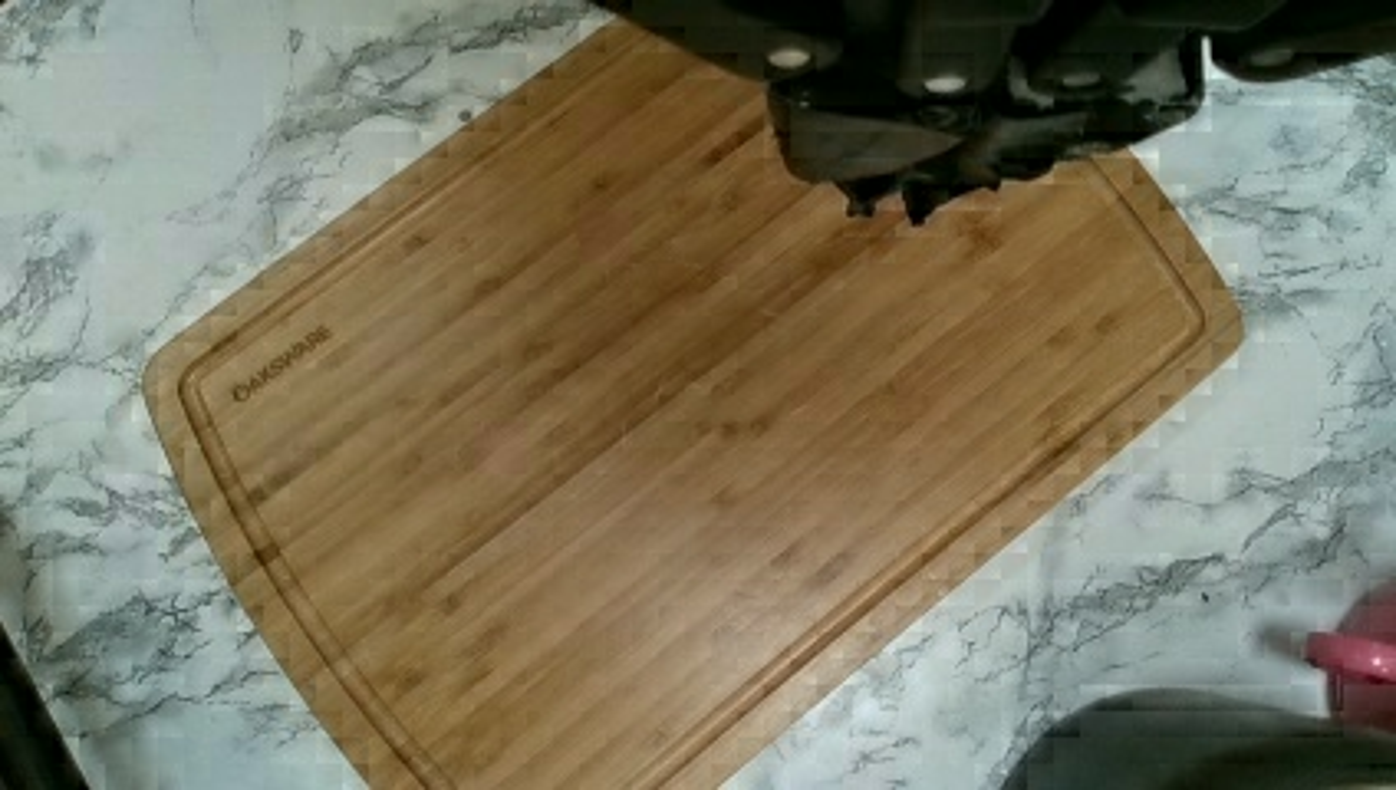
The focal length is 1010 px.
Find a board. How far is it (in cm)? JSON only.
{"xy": [617, 422], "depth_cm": 43.6}
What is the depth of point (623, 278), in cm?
44.9
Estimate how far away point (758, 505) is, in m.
0.427
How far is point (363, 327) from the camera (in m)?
0.451
